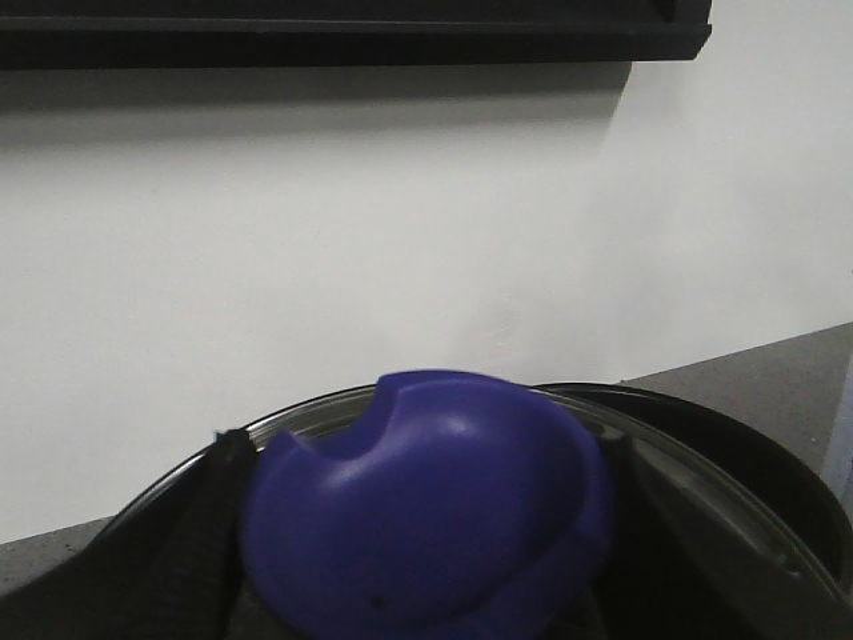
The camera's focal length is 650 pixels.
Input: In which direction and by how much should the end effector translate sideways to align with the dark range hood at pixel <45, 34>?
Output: 17.1 centimeters to the left
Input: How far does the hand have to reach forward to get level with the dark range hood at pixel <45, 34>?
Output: 23.1 centimeters
